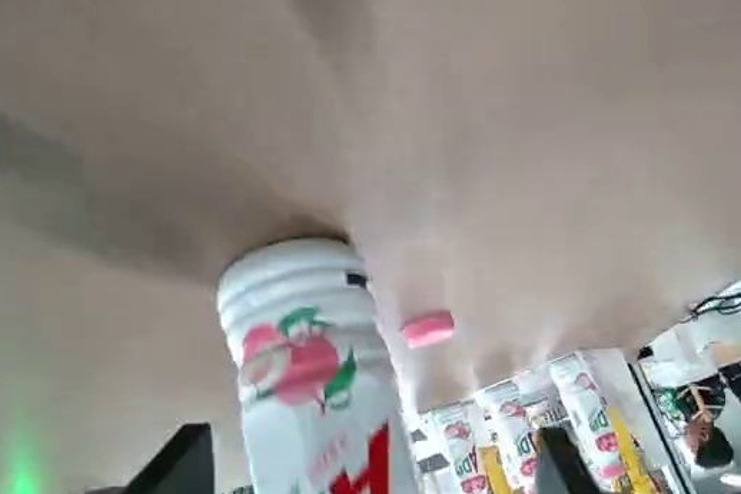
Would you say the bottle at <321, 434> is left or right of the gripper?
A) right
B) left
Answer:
B
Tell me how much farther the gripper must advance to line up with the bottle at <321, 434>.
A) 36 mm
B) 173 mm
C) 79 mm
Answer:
A
